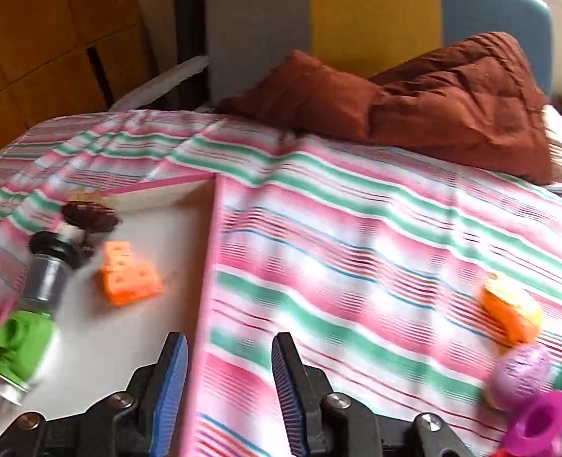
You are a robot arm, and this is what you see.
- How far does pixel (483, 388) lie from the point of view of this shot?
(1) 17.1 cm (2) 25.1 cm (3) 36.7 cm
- (1) 17.1 cm
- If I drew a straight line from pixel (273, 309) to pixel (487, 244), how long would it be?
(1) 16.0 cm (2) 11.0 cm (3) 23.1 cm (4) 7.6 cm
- (3) 23.1 cm
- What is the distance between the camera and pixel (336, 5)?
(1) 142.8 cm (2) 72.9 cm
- (2) 72.9 cm
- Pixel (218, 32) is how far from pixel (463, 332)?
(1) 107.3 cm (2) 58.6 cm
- (1) 107.3 cm
